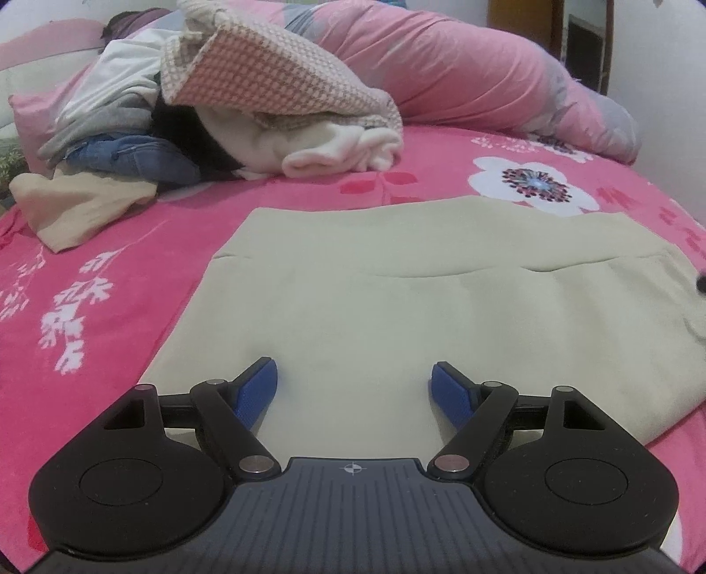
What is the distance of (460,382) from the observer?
11.3cm

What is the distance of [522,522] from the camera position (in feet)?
0.14

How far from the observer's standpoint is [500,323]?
17.5 cm

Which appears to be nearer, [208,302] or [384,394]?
[384,394]

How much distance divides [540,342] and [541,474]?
0.13 metres

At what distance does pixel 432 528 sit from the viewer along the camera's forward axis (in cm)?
4.4

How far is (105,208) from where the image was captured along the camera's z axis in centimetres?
32.5

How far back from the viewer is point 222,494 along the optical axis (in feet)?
0.16

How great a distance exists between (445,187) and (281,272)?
30.8 cm

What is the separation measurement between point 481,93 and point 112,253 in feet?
2.40

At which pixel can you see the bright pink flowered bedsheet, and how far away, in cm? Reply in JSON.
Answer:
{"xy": [110, 287], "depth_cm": 23.5}

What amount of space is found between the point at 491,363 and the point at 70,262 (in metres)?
0.41

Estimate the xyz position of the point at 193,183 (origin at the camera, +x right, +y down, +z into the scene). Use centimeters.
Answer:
(-23.8, -16.1, 43.0)

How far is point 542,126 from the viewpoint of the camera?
0.70 m

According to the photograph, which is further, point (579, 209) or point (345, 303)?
point (579, 209)

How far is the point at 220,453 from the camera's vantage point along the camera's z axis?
6.6 cm

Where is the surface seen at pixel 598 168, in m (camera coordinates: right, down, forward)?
(0.609, -0.306, 0.615)

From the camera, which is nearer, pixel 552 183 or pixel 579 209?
pixel 579 209
